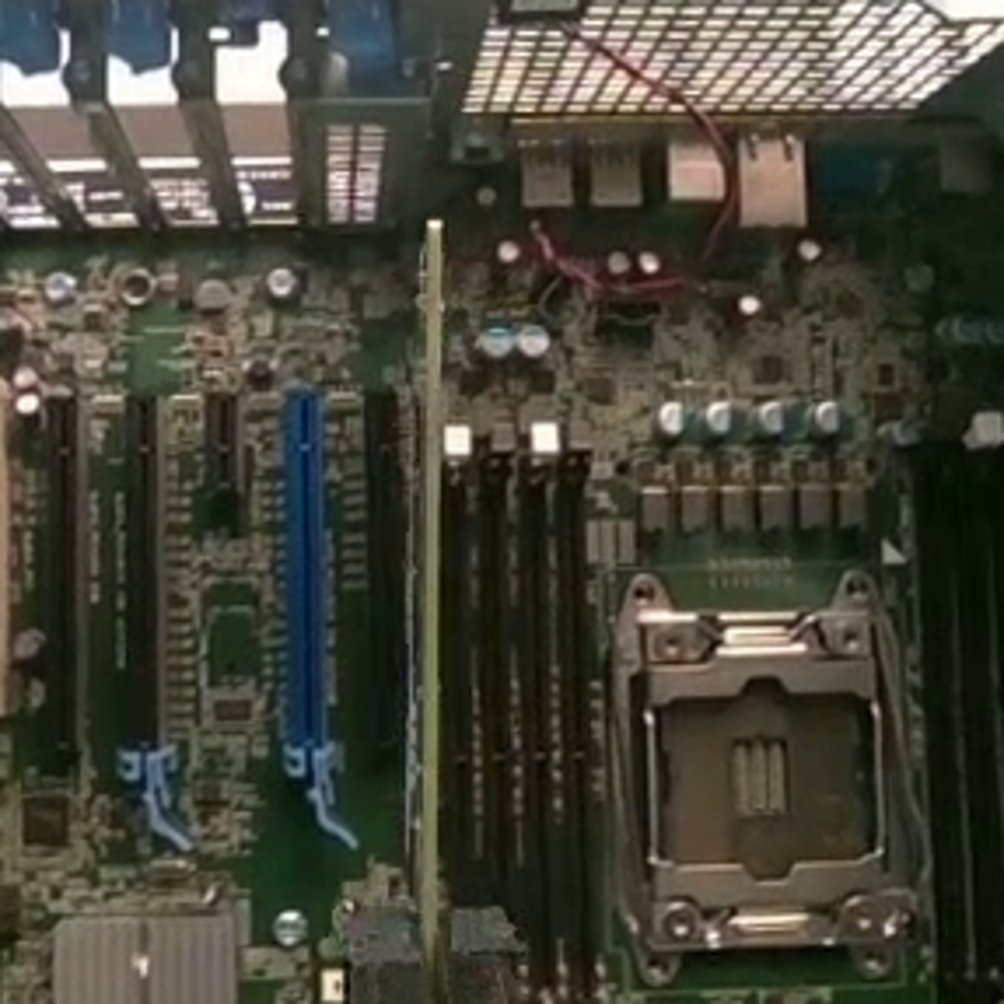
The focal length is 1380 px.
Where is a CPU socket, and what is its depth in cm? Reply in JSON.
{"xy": [757, 722], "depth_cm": 35.4}
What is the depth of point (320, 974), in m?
0.35
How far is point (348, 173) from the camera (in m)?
0.31
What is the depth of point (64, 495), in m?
0.35
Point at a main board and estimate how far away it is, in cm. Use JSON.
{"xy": [750, 571], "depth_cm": 36.1}
